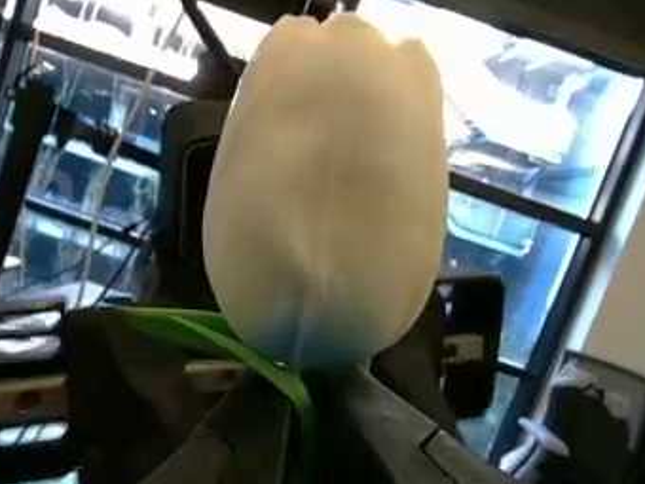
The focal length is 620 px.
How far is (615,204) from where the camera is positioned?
11.554ft

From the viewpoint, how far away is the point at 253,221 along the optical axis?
9.2 centimetres

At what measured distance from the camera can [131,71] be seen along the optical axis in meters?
3.203

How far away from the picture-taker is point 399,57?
0.321 ft

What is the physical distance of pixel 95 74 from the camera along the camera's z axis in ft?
10.438

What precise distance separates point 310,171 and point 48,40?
139.39 inches

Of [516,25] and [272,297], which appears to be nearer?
[272,297]

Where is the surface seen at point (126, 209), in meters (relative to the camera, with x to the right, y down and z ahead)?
(-0.980, -0.160, 2.973)

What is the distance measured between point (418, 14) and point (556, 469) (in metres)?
2.325

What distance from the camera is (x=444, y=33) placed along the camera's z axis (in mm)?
3413

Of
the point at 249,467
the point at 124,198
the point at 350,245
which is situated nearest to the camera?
the point at 249,467

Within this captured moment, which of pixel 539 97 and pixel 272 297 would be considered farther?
pixel 539 97

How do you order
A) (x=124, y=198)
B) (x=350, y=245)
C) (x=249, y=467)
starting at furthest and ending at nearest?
(x=124, y=198), (x=350, y=245), (x=249, y=467)

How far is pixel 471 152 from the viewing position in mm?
3506

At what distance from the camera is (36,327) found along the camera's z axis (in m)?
0.171

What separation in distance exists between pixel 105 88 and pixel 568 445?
278.2 cm

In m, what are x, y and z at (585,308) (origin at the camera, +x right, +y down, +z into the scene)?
(1.379, 0.359, 3.426)

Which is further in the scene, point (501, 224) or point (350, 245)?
point (501, 224)

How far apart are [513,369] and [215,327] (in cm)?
378.1

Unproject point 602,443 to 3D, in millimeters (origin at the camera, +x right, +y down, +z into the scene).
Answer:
(1144, 835, 2641)

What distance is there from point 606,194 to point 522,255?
533mm

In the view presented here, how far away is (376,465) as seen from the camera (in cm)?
6.7

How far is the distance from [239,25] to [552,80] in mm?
1699
